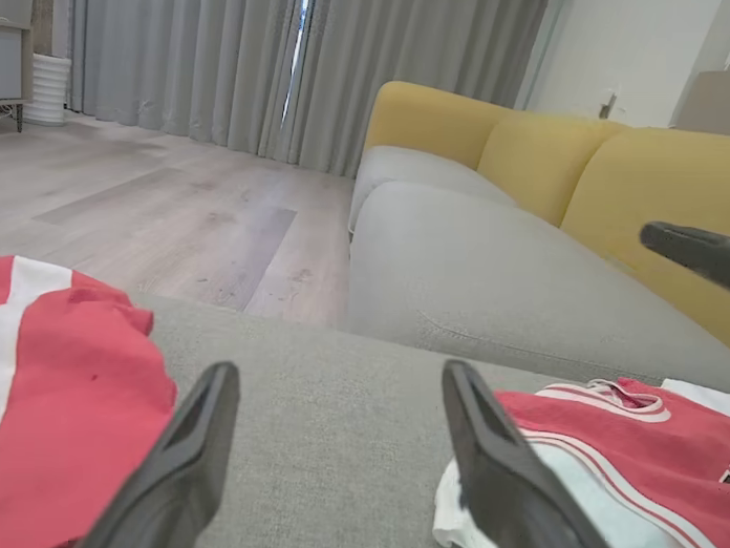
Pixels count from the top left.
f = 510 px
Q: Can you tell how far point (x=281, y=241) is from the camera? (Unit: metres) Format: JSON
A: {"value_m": 1.88}
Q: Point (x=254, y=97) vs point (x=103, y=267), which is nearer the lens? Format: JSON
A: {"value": "point (x=103, y=267)"}
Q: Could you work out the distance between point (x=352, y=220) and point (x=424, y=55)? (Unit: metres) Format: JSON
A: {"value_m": 1.97}
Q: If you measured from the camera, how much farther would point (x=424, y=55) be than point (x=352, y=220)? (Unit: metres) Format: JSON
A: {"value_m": 1.51}
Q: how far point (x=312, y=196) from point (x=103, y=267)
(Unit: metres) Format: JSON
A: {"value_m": 1.52}
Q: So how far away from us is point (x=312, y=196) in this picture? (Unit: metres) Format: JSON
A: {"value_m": 2.72}
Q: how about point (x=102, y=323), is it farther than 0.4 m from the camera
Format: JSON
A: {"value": false}
